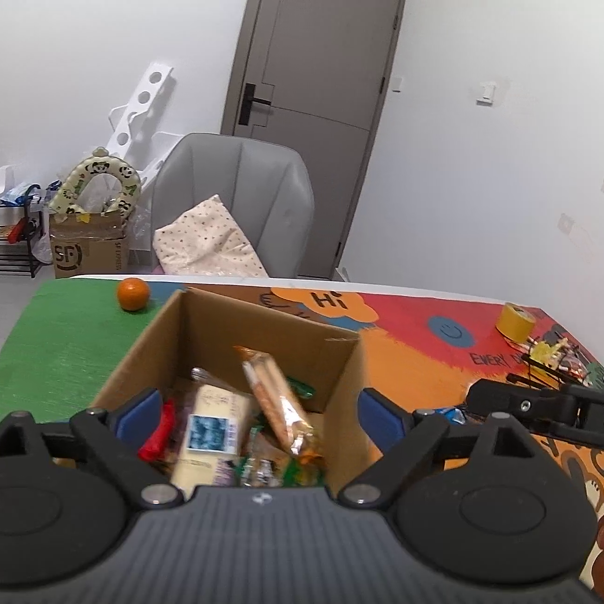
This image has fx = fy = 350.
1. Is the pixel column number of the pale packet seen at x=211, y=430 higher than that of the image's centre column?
no
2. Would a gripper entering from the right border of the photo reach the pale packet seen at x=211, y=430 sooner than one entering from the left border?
no
